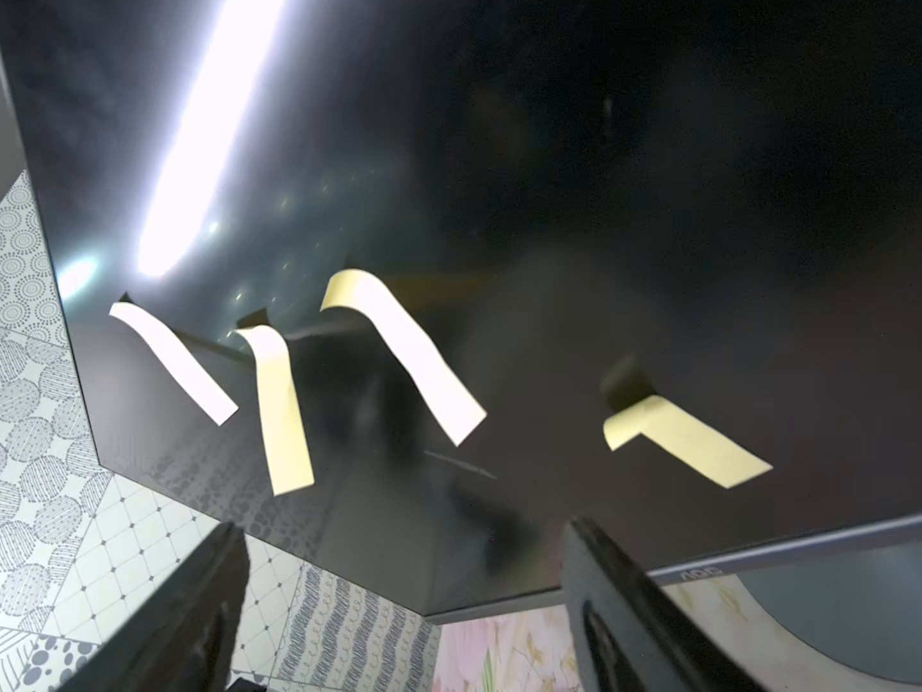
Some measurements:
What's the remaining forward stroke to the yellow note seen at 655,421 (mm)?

Close to 64 mm.

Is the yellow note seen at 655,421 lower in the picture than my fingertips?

No.

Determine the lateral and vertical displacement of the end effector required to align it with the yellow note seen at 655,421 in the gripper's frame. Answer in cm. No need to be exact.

Move 10 cm right and 2 cm down.

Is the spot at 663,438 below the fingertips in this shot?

No.

